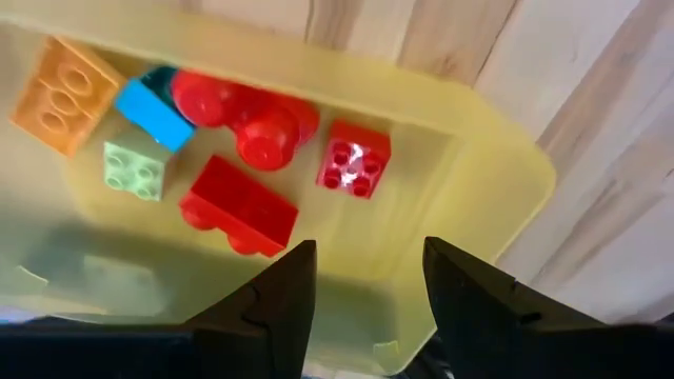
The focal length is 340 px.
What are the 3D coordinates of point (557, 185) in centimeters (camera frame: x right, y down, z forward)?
(12.8, -0.4, 19.9)

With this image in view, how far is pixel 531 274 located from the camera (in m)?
0.250

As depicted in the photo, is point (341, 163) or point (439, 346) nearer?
point (341, 163)

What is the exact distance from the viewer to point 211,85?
135 millimetres

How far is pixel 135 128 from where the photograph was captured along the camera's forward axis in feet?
0.631

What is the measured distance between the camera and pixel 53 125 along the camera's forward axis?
0.171 meters

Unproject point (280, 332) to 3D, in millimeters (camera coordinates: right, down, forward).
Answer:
(-11, 27, 65)

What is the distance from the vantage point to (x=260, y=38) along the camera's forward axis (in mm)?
148

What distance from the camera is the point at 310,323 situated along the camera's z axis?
0.093 m

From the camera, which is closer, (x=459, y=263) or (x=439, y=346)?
(x=459, y=263)

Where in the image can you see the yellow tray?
(495, 173)

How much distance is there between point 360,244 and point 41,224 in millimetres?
239

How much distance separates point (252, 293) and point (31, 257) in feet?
0.845

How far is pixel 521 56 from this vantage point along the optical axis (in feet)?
0.507

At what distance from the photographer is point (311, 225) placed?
233mm

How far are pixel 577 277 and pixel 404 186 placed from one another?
15.7cm

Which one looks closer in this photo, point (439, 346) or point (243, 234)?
point (243, 234)

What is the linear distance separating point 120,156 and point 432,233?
19.2 cm
